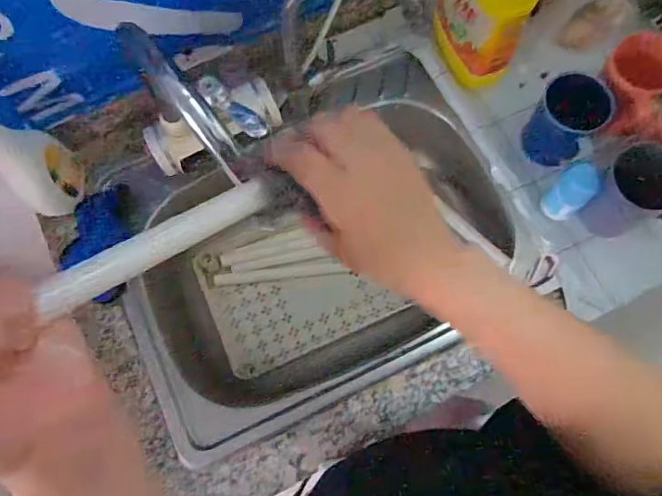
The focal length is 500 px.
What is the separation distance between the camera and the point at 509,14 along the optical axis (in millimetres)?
566

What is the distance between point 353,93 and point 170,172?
27.9 centimetres

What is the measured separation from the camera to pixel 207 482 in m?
0.593

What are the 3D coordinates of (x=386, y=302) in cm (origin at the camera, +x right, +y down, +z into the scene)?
(8.2, 8.1, 74.5)

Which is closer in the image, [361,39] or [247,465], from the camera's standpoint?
[247,465]

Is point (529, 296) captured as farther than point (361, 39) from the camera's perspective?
No

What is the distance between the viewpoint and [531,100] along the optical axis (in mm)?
699

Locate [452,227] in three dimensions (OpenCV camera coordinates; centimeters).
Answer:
(17.1, -2.8, 70.0)

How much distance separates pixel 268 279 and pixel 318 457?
0.293m

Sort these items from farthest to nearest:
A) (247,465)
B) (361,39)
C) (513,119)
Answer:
1. (361,39)
2. (513,119)
3. (247,465)

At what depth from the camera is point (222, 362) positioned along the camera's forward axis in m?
0.646

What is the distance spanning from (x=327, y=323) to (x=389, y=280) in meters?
0.114

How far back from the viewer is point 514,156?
0.660m

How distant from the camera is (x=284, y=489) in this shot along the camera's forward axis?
0.588 metres

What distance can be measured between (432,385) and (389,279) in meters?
0.193

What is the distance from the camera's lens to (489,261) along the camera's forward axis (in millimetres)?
673

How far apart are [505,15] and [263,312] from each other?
52.1 centimetres

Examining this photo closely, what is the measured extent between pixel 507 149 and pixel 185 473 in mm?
568

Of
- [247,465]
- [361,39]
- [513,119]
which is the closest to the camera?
[247,465]

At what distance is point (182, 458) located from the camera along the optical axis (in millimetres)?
596

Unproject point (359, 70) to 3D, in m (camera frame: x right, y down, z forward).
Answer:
(0.042, -0.258, 0.732)

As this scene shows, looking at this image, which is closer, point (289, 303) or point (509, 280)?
point (509, 280)

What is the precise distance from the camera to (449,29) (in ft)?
2.186
